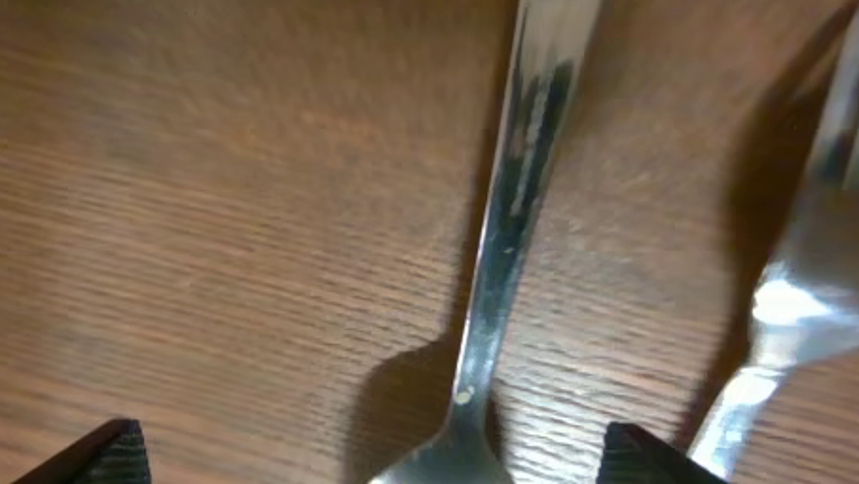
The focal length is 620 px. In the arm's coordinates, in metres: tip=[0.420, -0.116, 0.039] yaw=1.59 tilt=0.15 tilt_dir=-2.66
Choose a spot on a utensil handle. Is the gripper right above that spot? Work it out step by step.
Utensil handle: at (753, 386)
Spot straight below the gripper: (380, 319)
Gap right in the picture ≈ 0.082 m
Gap up in the picture ≈ -0.011 m
Picture right, in the arm's axes = (cos(yaw), sin(yaw)) = (cos(1.59), sin(1.59)) = (-0.019, 1.000)
Picture up, in the arm's axes = (-sin(yaw), cos(yaw)) = (-1.000, -0.019)
Move = gap right × picture right + gap up × picture up = 0.082 × (-0.019, 1.000) + (-0.011) × (-1.000, -0.019) = (0.009, 0.082) m
Goal = tip + move = (0.420, -0.116) + (0.009, 0.082) = (0.429, -0.034) m
Distance to move = √(0.009² + 0.082²) = 0.082 m
Lined up (within 0.02 m)? 0.082 ≥ 0.02, so no
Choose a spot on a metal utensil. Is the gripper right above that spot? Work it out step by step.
Metal utensil: at (846, 274)
Spot straight below the gripper: (380, 319)
Gap right in the picture ≈ 0.086 m
Gap up in the picture ≈ 0.020 m
Picture right, in the arm's axes = (cos(yaw), sin(yaw)) = (cos(1.59), sin(1.59)) = (-0.019, 1.000)
Picture up, in the arm's axes = (-sin(yaw), cos(yaw)) = (-1.000, -0.019)
Move = gap right × picture right + gap up × picture up = 0.086 × (-0.019, 1.000) + 0.020 × (-1.000, -0.019) = (-0.022, 0.086) m
Goal = tip + move = (0.420, -0.116) + (-0.022, 0.086) = (0.398, -0.030) m
Distance to move = √((-0.022)² + 0.086²) = 0.089 m
Lined up (within 0.02 m)? 0.089 ≥ 0.02, so no
